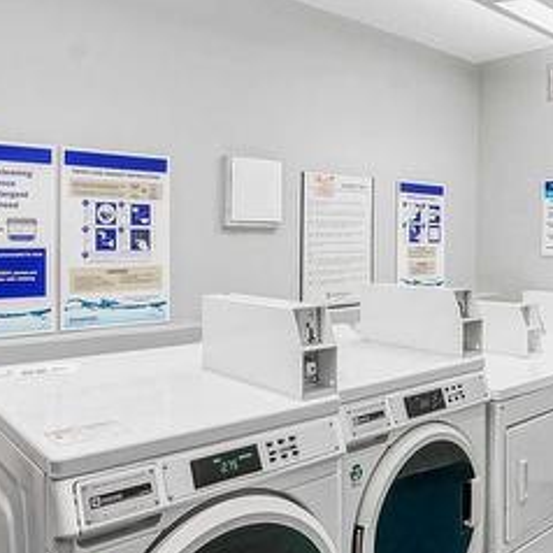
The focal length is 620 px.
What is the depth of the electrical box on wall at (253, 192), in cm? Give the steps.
Edge pixels: (253, 157), (253, 228)
Physical size ≈ 30.9 cm
Apparent size = 228 − 157 = 71 px
Distance from the camera = focal length × physical size / apparent size = 620 × 30.9 / 71 = 269.8 cm
